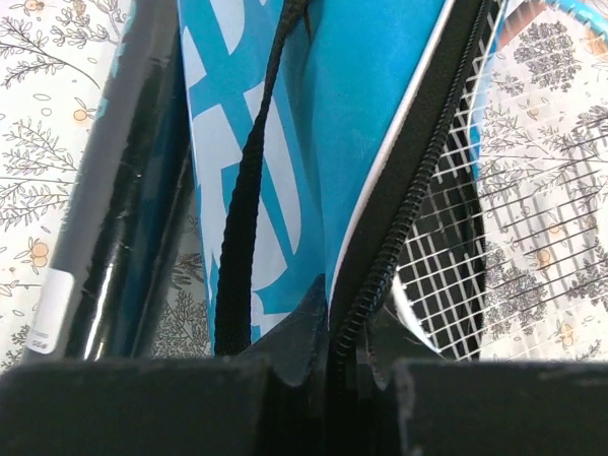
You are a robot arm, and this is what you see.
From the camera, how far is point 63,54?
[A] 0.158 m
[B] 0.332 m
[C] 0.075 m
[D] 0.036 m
[B] 0.332 m
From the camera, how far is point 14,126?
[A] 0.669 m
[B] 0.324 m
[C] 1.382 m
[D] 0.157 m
[B] 0.324 m
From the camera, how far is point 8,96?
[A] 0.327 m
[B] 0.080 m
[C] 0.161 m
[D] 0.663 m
[A] 0.327 m
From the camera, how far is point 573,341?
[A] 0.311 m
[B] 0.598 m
[A] 0.311 m
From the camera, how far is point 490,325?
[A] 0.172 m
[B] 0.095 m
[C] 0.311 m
[C] 0.311 m
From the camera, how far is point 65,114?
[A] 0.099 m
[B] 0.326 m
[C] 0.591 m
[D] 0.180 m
[B] 0.326 m
